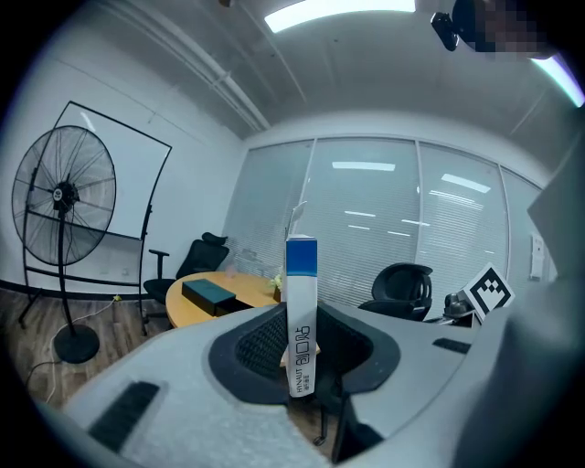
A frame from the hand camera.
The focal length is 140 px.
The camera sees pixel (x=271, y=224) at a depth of 4.8 ft.
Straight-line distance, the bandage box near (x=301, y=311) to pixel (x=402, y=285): 1.9 ft.
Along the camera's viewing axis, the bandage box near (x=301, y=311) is 0.3 ft out.
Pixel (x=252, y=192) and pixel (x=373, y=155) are 4.6 ft apart.
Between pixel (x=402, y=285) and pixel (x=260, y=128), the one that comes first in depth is pixel (x=402, y=285).
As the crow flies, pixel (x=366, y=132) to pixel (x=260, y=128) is 5.1 ft.
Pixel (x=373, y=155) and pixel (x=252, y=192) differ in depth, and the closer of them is pixel (x=373, y=155).
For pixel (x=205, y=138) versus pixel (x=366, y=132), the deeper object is pixel (x=205, y=138).
